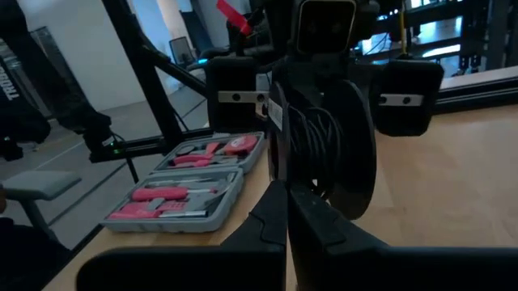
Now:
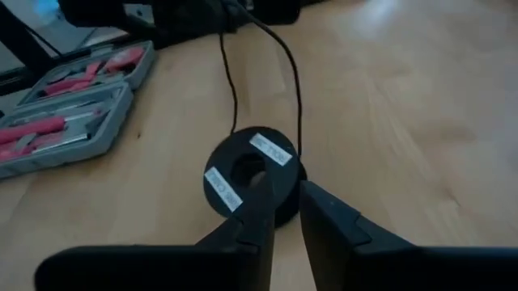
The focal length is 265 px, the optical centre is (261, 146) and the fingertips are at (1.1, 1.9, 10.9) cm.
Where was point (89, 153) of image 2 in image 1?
[203, 229]
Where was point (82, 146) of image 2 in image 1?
[200, 222]
